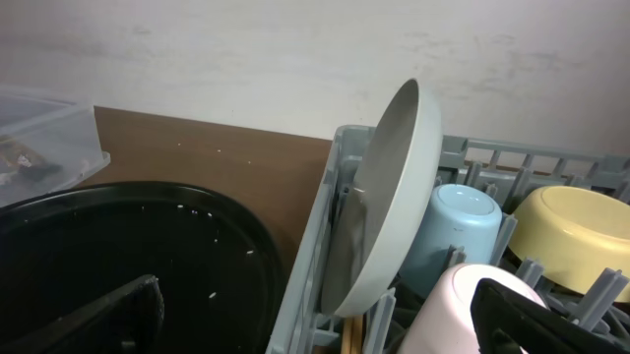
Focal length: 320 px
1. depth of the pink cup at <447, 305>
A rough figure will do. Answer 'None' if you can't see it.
roughly 18 centimetres
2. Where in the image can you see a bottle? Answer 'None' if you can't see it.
None
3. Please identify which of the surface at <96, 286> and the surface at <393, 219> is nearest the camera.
the surface at <393, 219>
